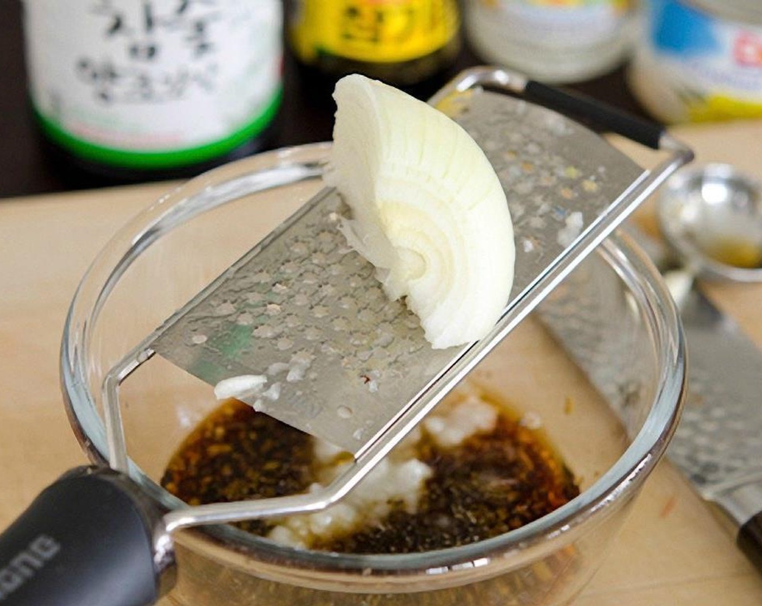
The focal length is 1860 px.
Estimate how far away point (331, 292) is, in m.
0.533
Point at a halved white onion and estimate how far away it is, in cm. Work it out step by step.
Pixel: (423, 210)
Opposite edges: (354, 74), (485, 333)
Apparent span = √((485 − 354)² + (333 − 74)²) = 290 px
Actual span ≈ 7.9 cm
Depth = focal length × actual span / apparent span = 1860 × 7.9 / 290 = 50.7 cm
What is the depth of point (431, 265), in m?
0.507
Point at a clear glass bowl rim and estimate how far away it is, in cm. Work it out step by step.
Pixel: (462, 554)
Opposite edges: (65, 376), (672, 430)
Apparent span = √((672 − 65)² + (430 − 376)²) = 609 px
Actual span ≈ 16.7 cm
Depth = focal length × actual span / apparent span = 1860 × 16.7 / 609 = 51.0 cm
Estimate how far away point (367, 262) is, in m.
0.541
